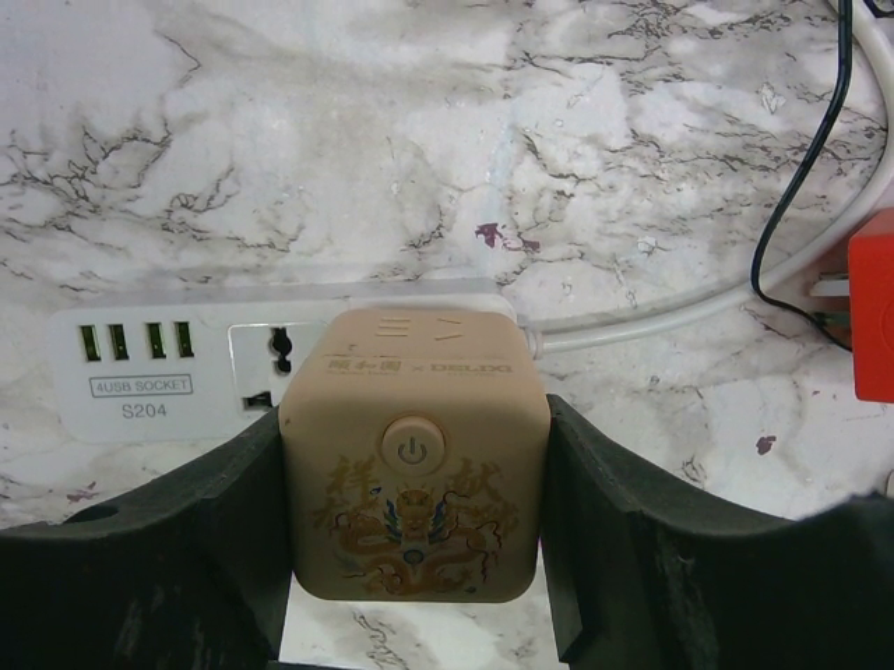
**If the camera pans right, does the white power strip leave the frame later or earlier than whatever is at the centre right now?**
earlier

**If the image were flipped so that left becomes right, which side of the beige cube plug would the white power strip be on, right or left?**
right

